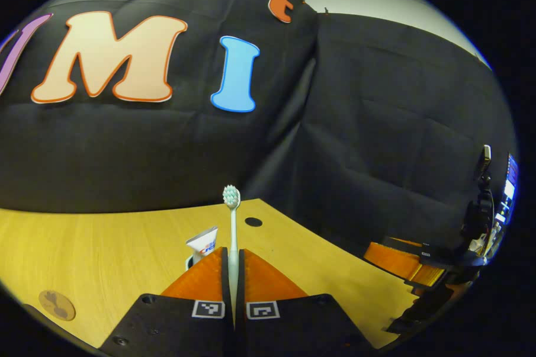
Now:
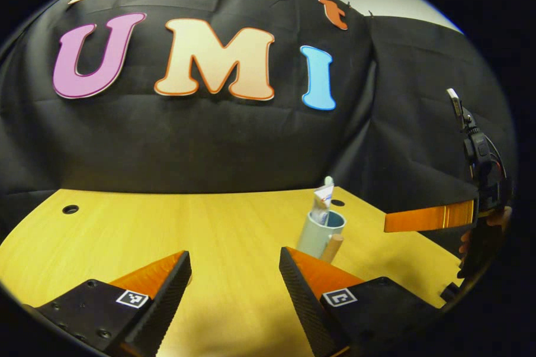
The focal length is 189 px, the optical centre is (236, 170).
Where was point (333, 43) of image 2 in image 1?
[266, 36]
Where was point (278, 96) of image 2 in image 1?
[178, 96]
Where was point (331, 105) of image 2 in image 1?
[249, 106]
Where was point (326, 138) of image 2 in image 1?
[240, 146]
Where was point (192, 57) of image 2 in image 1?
[77, 55]
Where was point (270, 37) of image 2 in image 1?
[183, 26]
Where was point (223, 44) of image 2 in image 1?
[118, 36]
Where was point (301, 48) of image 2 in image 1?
[222, 38]
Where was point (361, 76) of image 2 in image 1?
[295, 74]
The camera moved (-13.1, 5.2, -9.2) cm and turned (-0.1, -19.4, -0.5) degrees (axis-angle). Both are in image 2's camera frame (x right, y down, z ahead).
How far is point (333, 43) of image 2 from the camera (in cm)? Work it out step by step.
Same point in image 1: (266, 36)
Lens distortion: too large to triangulate
Depth by eye ≈ 55.5 cm
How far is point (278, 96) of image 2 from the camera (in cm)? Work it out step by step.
Same point in image 1: (178, 96)
Lens distortion: too large to triangulate
Depth by eye ≈ 54.9 cm
